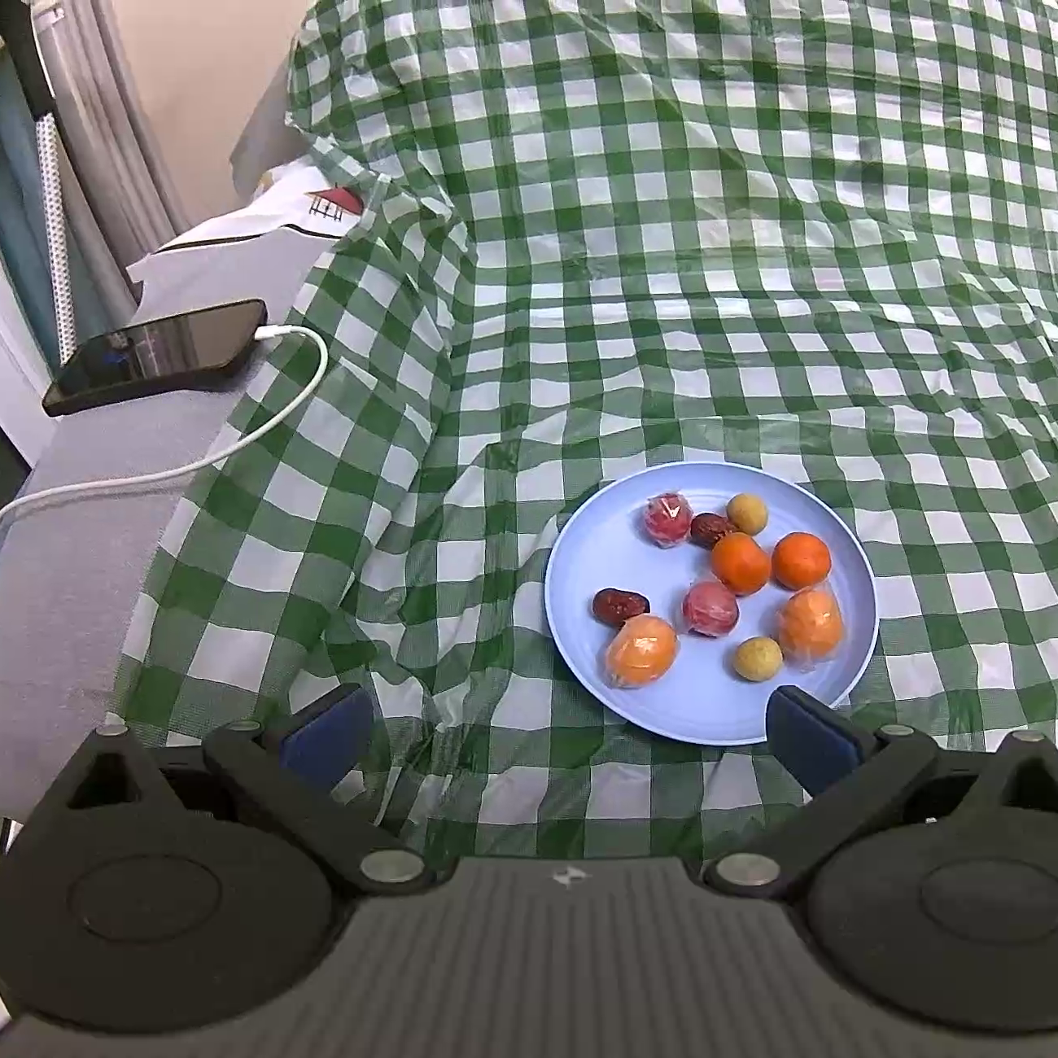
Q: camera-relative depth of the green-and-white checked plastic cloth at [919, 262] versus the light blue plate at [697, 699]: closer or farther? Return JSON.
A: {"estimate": "farther"}
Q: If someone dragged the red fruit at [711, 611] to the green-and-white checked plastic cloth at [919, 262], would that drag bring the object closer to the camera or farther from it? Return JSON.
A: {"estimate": "farther"}
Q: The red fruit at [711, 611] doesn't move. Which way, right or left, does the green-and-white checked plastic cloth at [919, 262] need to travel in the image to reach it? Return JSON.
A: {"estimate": "left"}
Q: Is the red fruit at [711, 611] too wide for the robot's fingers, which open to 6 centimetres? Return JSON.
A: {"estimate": false}
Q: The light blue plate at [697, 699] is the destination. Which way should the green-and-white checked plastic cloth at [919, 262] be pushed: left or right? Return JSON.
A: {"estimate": "left"}
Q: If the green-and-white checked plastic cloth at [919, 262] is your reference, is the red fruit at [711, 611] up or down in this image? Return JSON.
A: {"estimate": "down"}
